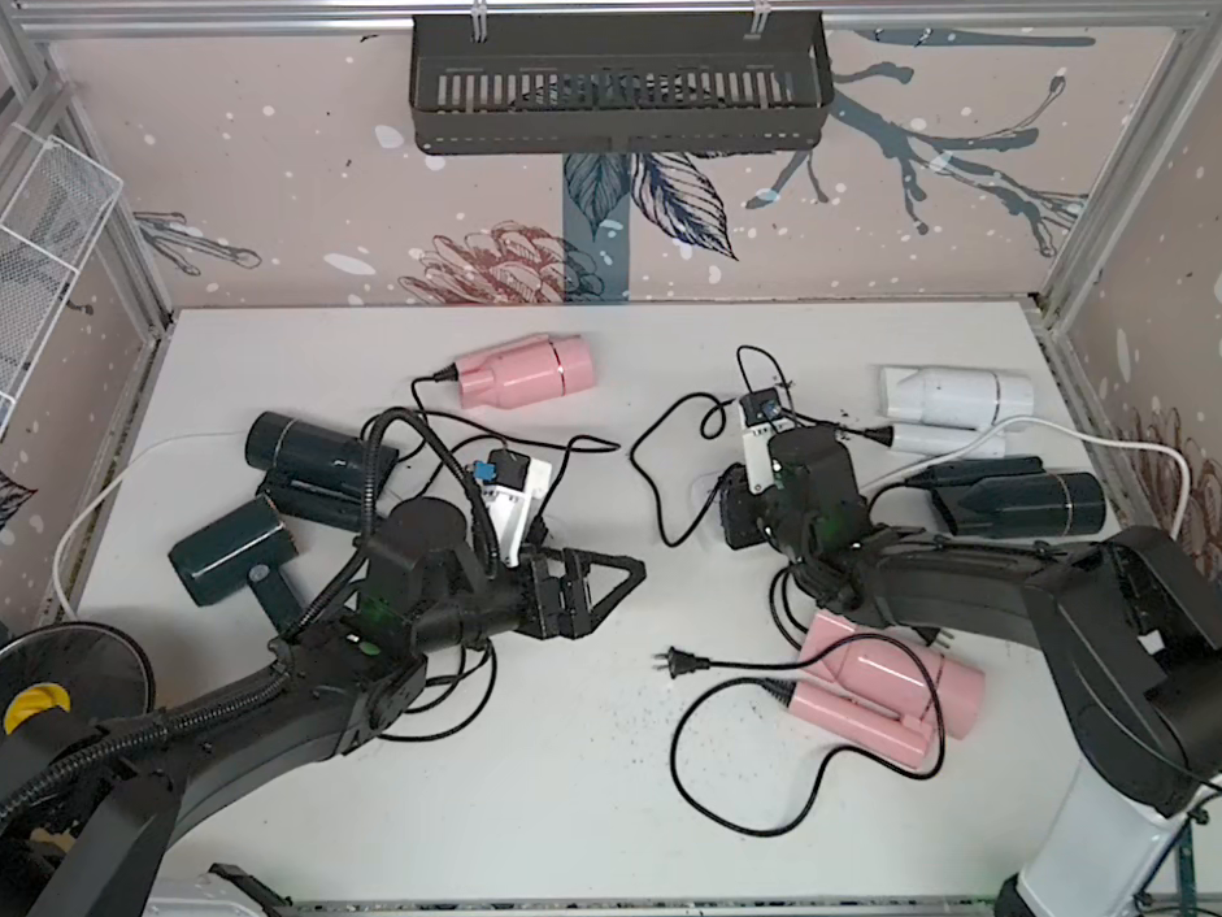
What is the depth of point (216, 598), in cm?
93.7
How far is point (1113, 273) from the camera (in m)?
1.174
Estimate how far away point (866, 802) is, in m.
0.844
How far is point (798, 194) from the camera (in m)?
1.155
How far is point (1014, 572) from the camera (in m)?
0.567
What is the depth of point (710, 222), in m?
1.190
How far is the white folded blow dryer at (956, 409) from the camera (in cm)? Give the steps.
True size ≈ 16.7 cm
Edge pixels: (879, 409), (1034, 409)
Apparent size = 1034 - 879 = 155 px
Focal length ≈ 940 px
Depth = focal length × true size / apparent size = 940 × 16.7 / 155 = 101.3 cm
